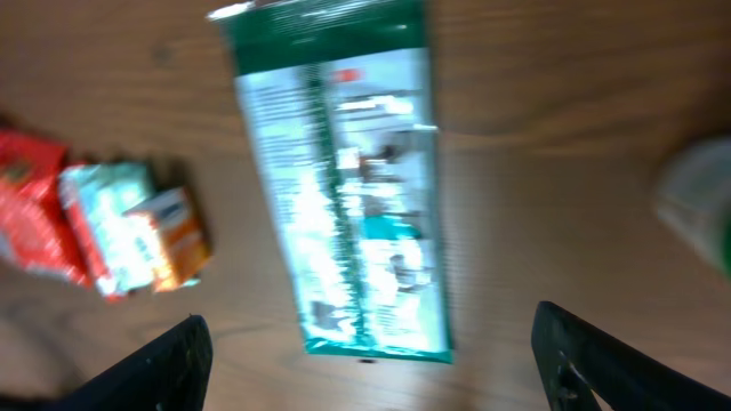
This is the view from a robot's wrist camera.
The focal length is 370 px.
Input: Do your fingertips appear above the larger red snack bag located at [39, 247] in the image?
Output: No
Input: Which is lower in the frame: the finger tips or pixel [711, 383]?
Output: Pixel [711, 383]
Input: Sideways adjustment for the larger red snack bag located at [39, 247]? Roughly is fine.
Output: Left by 13 inches
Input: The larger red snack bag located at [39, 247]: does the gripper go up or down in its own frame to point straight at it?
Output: Down
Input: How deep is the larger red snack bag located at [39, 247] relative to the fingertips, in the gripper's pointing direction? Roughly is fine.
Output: 9 inches
